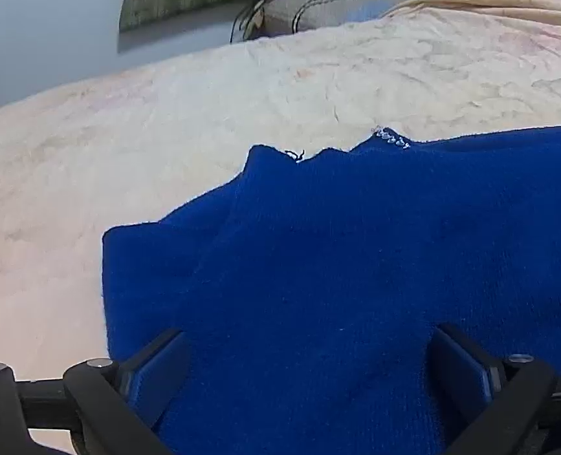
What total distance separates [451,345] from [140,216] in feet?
0.62

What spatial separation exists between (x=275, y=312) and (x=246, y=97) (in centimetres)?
27.2

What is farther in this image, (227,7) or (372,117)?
(227,7)

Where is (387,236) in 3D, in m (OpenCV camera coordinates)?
(0.042, 0.003, 0.186)

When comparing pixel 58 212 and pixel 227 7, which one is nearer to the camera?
pixel 58 212

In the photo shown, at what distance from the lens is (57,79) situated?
117.1cm

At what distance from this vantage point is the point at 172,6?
1158 millimetres

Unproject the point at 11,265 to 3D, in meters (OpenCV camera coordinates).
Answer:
(-0.152, 0.022, 0.244)

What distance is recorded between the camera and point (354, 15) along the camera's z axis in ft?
2.74

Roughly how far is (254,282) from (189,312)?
0.088ft

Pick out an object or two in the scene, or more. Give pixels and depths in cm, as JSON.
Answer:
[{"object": "pink bed cover", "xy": [58, 179], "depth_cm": 33.0}, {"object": "small dark blue knit garment", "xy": [446, 256], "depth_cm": 17.3}]

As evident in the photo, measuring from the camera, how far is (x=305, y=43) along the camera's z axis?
0.54 m

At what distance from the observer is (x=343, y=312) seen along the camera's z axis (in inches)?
6.39

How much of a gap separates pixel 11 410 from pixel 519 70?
418 millimetres

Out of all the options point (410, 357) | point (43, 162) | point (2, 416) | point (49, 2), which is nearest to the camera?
point (2, 416)

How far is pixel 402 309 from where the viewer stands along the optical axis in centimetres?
15.7

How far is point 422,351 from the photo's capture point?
14.1 centimetres

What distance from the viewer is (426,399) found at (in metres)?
0.13
